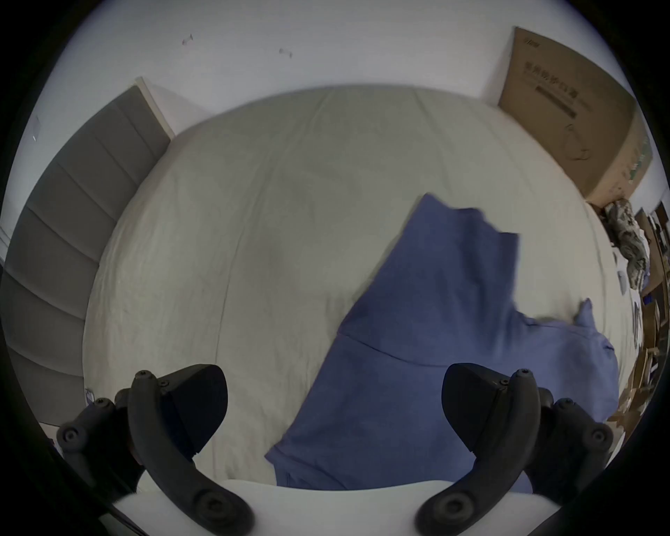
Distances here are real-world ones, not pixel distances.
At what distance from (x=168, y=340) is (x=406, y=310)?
292mm

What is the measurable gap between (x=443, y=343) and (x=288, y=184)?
0.283 m

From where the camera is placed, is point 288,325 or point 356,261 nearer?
point 288,325

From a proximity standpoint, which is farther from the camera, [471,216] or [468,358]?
[471,216]

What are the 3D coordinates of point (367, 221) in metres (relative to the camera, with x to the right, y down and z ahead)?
(0.038, -0.057, 0.230)

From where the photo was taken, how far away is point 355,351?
16.6 centimetres

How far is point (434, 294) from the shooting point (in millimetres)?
180

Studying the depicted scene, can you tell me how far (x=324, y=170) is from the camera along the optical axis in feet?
0.912

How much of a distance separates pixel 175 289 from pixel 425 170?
16.14 inches

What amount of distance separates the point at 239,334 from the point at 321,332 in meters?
0.088

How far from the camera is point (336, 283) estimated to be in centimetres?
20.1

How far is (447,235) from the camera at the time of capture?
205mm

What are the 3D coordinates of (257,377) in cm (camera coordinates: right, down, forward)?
(-7.7, 10.8, 16.8)

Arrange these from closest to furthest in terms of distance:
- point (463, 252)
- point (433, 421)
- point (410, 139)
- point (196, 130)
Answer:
point (433, 421), point (463, 252), point (410, 139), point (196, 130)

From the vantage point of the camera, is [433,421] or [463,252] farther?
[463,252]

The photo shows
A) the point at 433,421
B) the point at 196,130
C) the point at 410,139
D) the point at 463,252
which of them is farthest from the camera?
the point at 196,130

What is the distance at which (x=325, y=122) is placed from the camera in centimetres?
35.6

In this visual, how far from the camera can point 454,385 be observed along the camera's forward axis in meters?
0.070

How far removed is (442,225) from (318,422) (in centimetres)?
24.5

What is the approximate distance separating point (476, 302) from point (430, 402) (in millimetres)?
110

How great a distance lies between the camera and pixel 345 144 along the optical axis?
0.305m

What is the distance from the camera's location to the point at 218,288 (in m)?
0.212

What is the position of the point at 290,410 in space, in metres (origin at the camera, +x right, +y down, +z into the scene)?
(-0.042, 0.134, 0.153)
